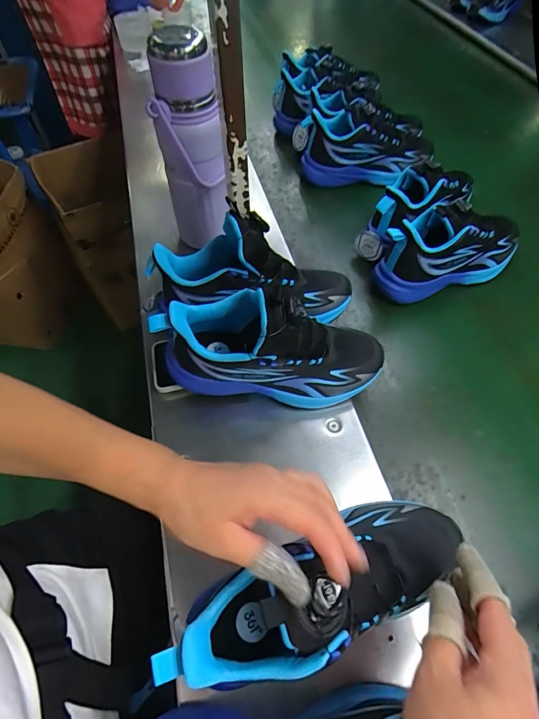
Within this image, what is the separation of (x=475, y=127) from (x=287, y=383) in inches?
31.78

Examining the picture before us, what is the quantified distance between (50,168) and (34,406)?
124.0 centimetres

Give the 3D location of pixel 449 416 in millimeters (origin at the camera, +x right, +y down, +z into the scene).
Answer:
(226, 71, 472)

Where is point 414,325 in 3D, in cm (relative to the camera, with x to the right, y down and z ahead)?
(21.5, -5.0, 55.7)

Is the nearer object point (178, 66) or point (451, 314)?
point (178, 66)

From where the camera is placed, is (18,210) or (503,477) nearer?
(503,477)

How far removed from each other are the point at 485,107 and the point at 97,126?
43.23 inches

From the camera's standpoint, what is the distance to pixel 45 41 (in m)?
1.01

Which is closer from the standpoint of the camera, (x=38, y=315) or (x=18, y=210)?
(x=18, y=210)

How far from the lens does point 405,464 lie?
0.44m

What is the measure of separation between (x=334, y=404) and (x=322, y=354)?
0.08 meters

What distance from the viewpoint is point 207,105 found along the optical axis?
1.434ft

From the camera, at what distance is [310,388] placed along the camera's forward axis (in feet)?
1.39

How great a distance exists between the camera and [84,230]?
1.01m

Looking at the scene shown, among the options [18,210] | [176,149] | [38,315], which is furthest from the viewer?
[38,315]

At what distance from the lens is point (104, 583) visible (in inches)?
14.68

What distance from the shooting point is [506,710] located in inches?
7.53

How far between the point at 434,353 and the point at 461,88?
0.73m

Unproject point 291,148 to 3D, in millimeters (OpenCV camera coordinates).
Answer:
(46, -451, 805)

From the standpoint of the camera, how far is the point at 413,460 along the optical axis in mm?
439

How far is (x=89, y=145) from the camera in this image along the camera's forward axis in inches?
45.06

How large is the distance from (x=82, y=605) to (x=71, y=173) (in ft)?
4.20

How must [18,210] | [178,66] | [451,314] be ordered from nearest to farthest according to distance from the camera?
[178,66] < [451,314] < [18,210]
